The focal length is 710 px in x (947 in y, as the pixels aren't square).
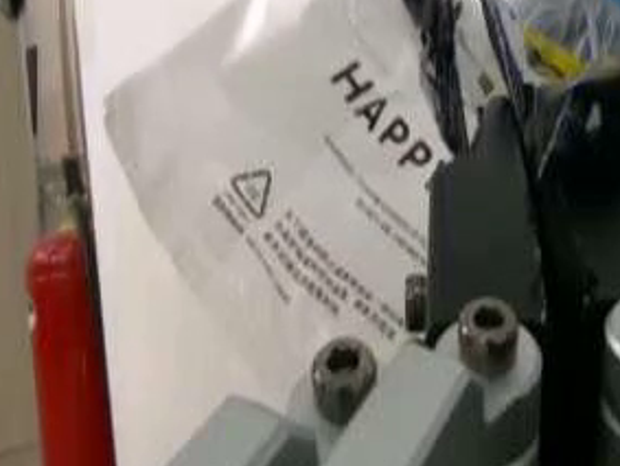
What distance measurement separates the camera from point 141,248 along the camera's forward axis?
86.0cm

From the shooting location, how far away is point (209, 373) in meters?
0.774

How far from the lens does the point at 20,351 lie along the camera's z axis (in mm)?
2072

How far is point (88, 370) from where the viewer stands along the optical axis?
98.7cm

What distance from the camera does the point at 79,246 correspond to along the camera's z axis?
0.989 metres

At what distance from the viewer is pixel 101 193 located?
3.021ft

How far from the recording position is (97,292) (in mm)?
987
